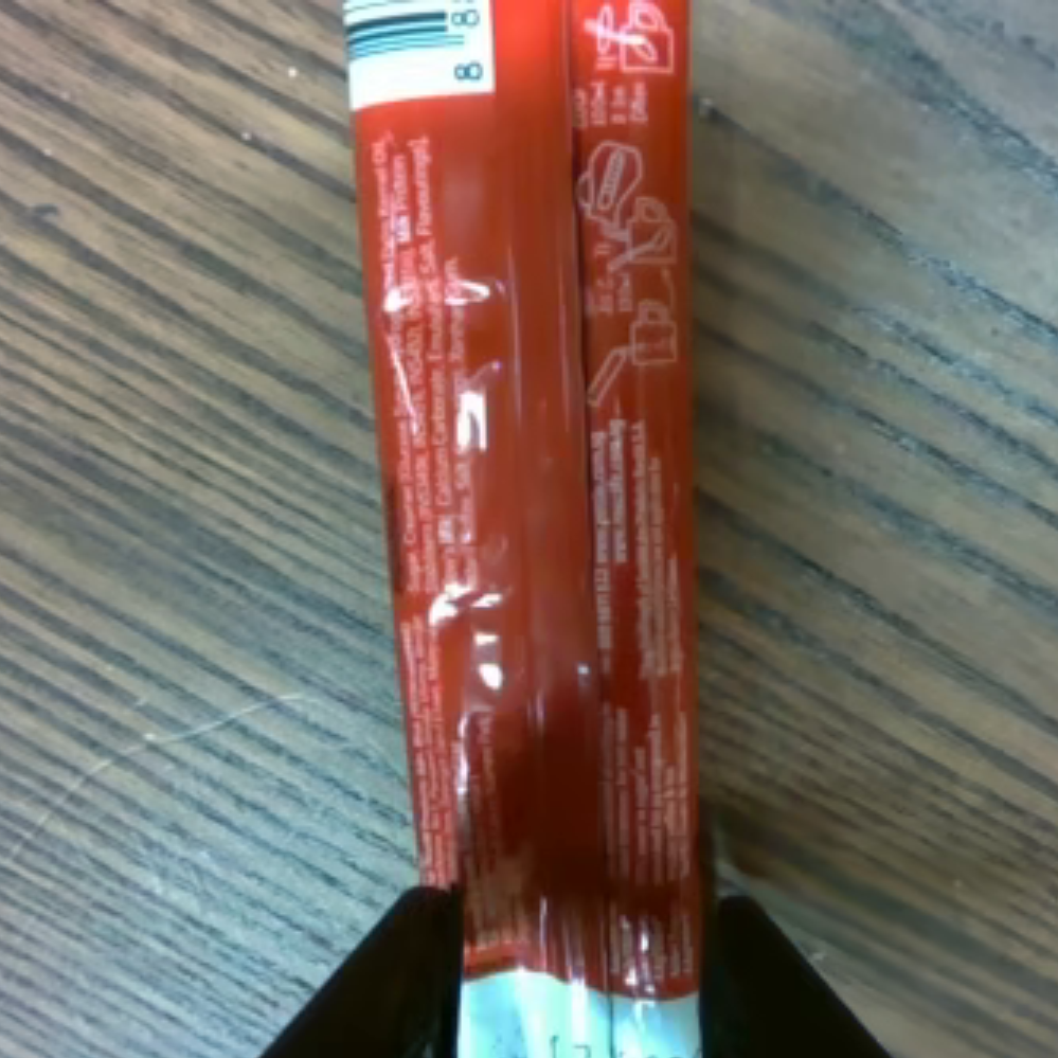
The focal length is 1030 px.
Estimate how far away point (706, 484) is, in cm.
10.0
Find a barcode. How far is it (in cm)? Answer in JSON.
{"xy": [424, 74], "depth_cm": 8.1}
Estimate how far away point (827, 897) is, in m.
0.11
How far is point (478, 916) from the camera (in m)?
0.09
